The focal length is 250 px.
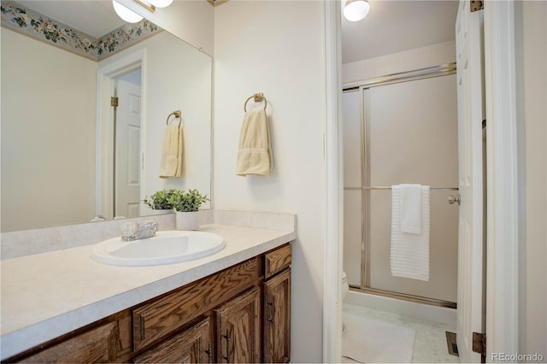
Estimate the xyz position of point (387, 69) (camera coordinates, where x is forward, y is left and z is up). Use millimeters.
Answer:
(2332, -1049, 1034)

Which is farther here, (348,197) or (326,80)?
(348,197)

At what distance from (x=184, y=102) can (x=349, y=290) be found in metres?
2.11

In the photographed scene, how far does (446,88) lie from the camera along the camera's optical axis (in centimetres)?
211

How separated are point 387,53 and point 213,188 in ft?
6.50

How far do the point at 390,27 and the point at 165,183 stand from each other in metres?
2.00

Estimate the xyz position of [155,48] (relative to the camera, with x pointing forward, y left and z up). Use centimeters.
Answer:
(135, 62, 71)

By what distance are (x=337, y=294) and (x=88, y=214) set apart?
121cm

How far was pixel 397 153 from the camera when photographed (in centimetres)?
228

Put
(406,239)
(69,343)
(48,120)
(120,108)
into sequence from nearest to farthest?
(69,343) < (48,120) < (120,108) < (406,239)

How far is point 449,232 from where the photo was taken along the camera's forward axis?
210cm

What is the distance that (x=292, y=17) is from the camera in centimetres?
142

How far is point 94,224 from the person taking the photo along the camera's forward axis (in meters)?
1.07

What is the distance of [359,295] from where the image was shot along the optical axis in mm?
2287

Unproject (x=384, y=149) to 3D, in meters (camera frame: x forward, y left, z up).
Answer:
(2.32, -1.01, 0.30)

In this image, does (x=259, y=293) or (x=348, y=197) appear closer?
(x=259, y=293)

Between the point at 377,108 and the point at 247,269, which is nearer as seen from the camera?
the point at 247,269

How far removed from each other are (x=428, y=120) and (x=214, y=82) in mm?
1789

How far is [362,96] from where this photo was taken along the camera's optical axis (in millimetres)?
2385

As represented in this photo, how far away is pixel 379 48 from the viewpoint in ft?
7.33

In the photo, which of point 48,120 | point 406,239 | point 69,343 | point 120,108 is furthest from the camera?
point 406,239

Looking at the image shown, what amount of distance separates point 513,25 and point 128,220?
5.84 feet

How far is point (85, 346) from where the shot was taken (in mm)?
548
